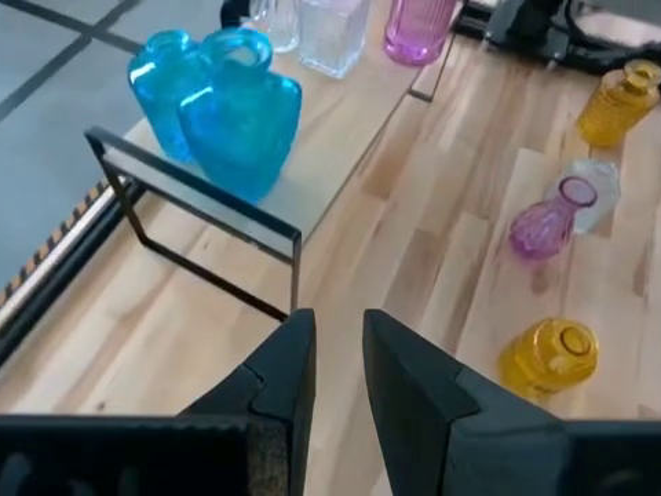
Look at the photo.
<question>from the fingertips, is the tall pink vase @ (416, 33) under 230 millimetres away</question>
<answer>No</answer>
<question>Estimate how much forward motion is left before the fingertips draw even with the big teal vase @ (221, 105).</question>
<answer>Roughly 20.7 centimetres</answer>
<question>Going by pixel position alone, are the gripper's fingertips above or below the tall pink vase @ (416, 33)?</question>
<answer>Below</answer>
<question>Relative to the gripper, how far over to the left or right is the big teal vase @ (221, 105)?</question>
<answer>Left 6.5 centimetres</answer>
